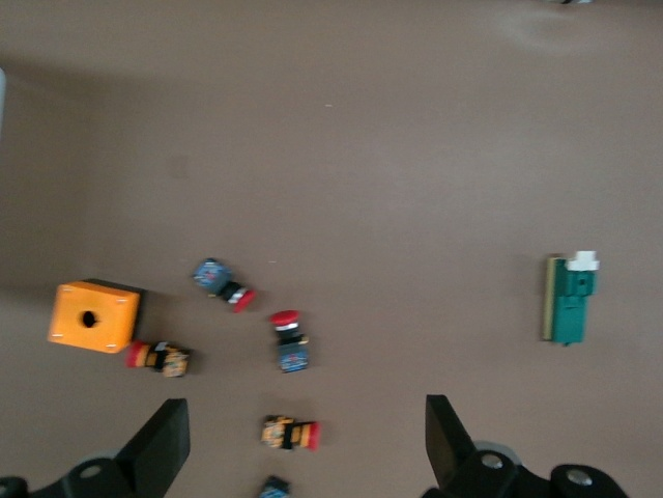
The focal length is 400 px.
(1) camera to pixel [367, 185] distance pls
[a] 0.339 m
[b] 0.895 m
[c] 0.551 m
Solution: [c]
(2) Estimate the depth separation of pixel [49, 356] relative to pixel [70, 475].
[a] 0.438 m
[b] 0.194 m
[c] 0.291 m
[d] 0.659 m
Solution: [a]
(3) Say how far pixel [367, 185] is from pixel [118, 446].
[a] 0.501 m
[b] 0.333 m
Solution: [a]
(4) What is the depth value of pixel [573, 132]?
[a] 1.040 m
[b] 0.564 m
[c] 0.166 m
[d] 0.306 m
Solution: [b]
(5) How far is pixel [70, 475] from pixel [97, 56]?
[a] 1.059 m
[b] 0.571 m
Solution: [b]
